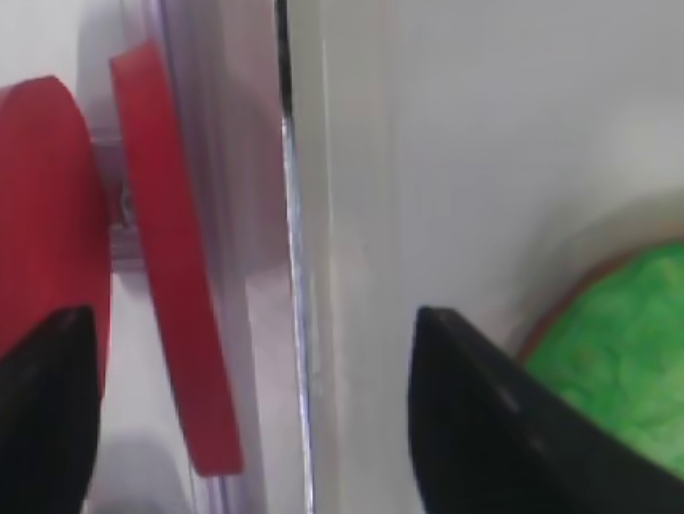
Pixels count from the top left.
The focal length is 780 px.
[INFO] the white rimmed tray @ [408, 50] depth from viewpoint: 18.1 centimetres.
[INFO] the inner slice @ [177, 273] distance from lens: 11.2 centimetres.
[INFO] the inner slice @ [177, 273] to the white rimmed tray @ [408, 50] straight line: 9.3 centimetres.
